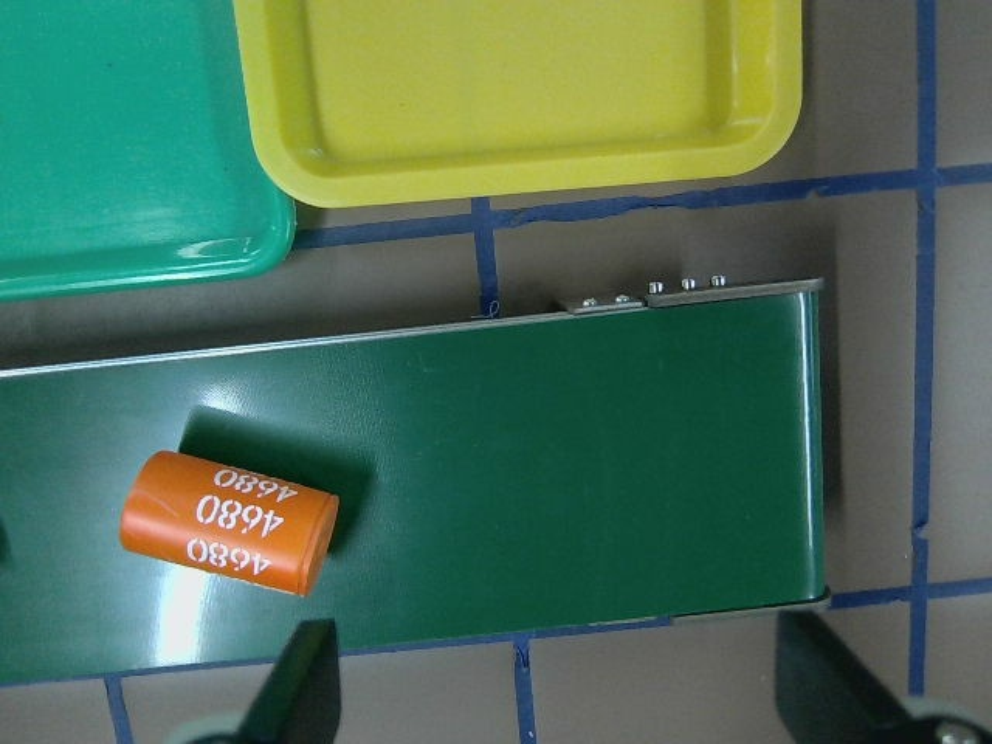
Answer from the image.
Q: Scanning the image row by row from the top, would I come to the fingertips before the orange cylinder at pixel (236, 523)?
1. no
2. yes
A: 1.
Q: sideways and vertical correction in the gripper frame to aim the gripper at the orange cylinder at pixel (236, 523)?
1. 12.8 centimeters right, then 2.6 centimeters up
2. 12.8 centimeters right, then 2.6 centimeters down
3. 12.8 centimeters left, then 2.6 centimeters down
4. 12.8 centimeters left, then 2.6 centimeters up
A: 3.
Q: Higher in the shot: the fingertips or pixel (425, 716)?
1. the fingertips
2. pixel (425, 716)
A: 1.
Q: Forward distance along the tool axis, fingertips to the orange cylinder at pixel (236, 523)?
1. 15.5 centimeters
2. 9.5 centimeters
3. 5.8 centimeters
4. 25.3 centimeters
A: 1.
